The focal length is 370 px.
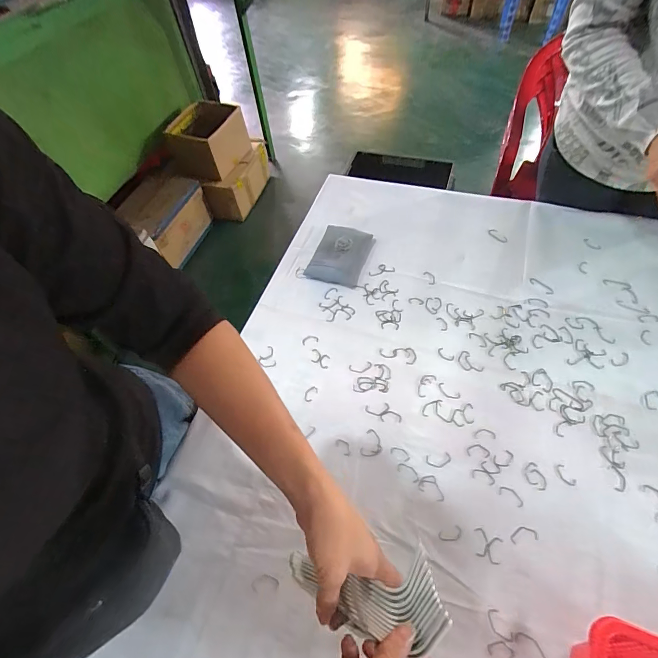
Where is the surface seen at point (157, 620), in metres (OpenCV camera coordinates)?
(-0.232, 0.397, 0.487)

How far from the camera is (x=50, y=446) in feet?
1.146

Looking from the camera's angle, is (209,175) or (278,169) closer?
(209,175)

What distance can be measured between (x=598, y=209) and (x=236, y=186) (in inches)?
58.25

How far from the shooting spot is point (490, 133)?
2079 millimetres

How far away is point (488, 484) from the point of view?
0.560 metres

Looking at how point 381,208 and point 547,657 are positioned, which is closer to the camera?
point 547,657

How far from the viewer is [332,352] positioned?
728mm

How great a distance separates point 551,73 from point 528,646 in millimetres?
1535

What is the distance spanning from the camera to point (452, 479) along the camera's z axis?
1.865 ft

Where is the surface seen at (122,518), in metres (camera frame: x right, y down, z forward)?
(-0.226, 0.209, 0.400)

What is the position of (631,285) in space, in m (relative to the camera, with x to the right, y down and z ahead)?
(0.645, -0.091, 0.765)

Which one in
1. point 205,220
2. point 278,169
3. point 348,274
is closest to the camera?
point 348,274

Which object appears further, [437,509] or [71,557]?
[437,509]

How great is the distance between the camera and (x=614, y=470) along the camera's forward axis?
21.85 inches

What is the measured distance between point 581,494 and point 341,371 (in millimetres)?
431

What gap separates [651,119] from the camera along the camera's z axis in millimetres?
538

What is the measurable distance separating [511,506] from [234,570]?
424 mm

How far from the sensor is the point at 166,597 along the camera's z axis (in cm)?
50.1

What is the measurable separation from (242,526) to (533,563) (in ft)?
1.396

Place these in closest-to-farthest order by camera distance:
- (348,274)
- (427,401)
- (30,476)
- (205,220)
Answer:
1. (30,476)
2. (427,401)
3. (348,274)
4. (205,220)

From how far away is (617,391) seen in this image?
24.69 inches

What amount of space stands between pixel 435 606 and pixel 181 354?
0.975 feet
